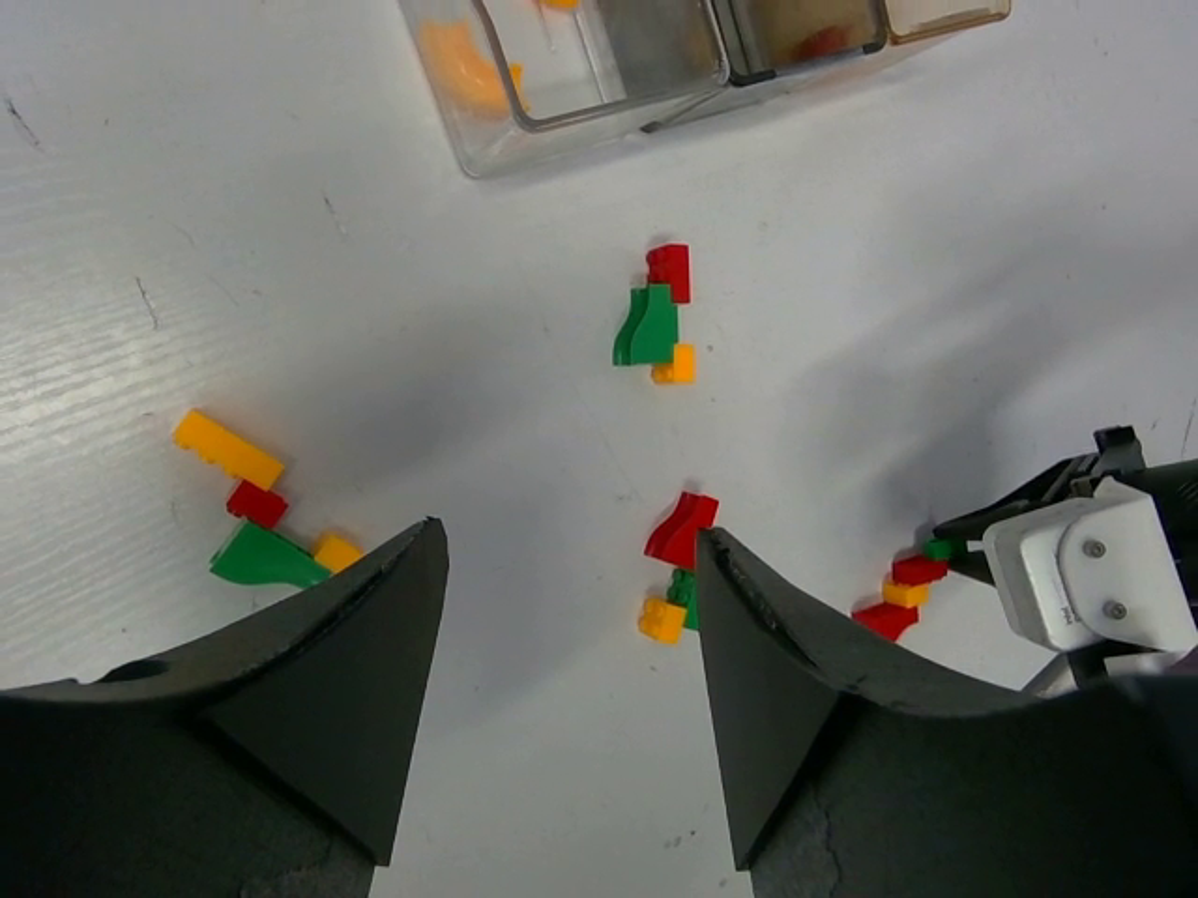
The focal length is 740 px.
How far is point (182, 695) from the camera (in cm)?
6.3
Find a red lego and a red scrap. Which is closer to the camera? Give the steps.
Red lego: pixel (251, 504), depth ≈ 22.8 cm
Red scrap: pixel (671, 543), depth ≈ 30.5 cm
Depths: 22.8 < 30.5
Closer: red lego
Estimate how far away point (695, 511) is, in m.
0.308
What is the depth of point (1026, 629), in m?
0.241
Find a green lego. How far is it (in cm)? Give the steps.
Position in the image: (646, 337)
Edge pixels: (645, 289), (645, 363)
Size in pixels = 363 − 289 = 74 px
Real size ≈ 3.0 cm
Depth = focal length × real size ÷ size in pixels = 740 × 3.0 ÷ 74 = 30.0 cm
